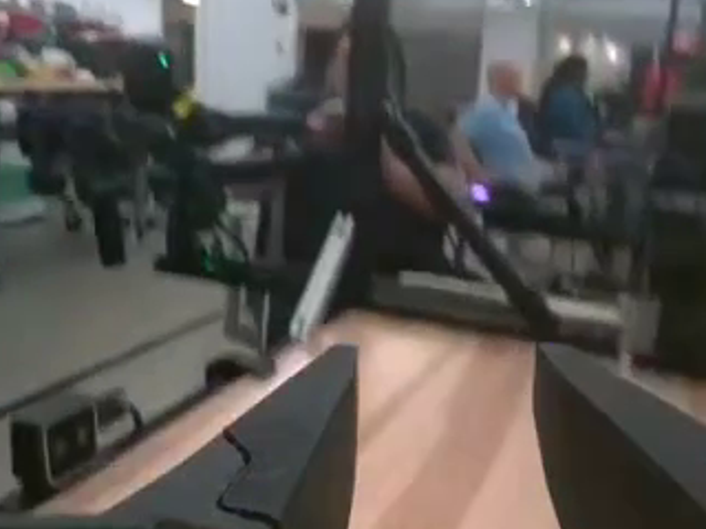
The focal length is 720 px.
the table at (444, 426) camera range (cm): 57
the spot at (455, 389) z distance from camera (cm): 65
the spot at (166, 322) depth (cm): 313
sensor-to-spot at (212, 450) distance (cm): 7
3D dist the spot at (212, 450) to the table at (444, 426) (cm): 52
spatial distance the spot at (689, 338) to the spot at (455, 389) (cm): 25
